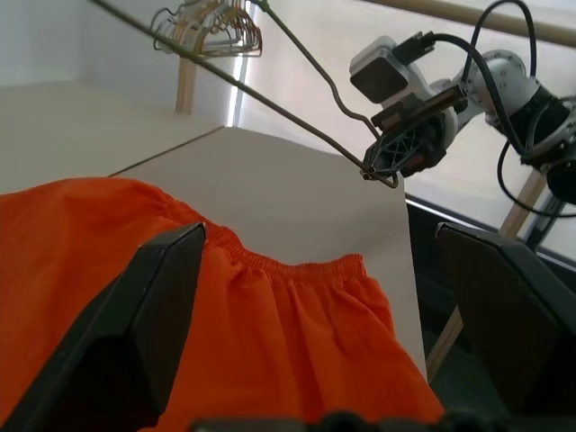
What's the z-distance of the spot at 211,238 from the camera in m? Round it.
0.30
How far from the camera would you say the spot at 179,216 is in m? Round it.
0.31
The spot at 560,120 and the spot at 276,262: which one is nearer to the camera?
spot at 276,262
